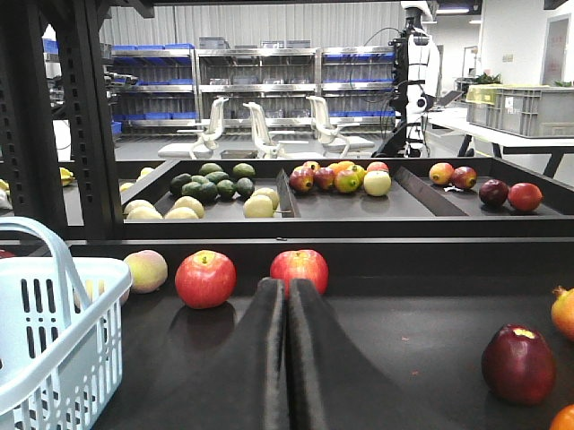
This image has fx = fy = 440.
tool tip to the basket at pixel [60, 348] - 34 centimetres
